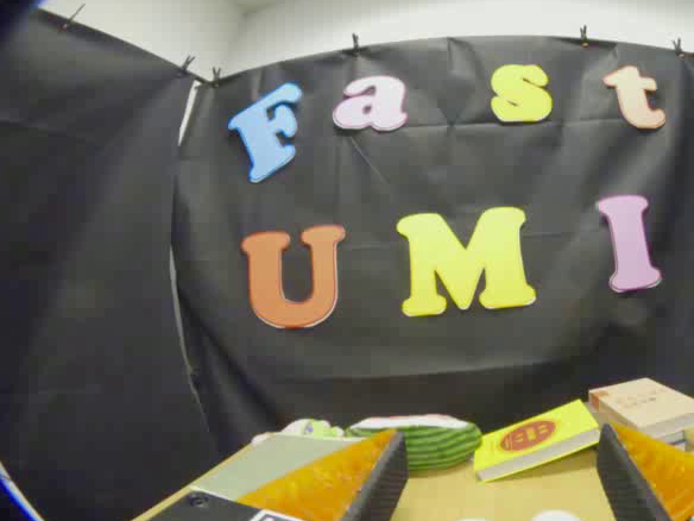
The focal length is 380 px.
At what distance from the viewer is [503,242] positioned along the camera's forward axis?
0.927 m

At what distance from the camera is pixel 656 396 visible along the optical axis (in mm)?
515

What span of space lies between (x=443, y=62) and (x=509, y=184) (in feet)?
1.787

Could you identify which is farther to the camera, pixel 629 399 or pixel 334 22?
pixel 334 22

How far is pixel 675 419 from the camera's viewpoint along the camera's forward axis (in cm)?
40.1

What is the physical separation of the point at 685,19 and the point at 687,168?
3.044 ft

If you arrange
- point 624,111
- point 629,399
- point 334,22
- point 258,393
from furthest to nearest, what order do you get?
point 334,22 > point 258,393 > point 624,111 > point 629,399

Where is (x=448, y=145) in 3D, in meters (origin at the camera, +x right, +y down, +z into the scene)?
(0.266, -0.374, 1.013)

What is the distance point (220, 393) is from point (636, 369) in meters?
1.274

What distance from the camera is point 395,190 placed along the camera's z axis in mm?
1049

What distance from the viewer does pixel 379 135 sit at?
43.07 inches

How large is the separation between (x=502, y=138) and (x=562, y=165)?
7.61 inches

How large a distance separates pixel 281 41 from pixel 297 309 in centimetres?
126.7

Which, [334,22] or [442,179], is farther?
[334,22]

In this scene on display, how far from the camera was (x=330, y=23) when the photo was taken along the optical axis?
51.53 inches

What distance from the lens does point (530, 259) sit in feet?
2.928

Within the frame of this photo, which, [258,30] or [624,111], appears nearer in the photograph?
[624,111]

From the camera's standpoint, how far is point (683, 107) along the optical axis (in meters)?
0.722

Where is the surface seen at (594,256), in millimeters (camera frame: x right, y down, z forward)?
(615, -17, 817)

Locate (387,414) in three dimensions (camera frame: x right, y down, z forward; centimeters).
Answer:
(8.4, 47.7, 97.2)

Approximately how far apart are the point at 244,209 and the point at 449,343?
79.2cm

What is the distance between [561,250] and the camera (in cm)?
86.2

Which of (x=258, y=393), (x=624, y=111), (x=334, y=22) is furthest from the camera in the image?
(x=334, y=22)
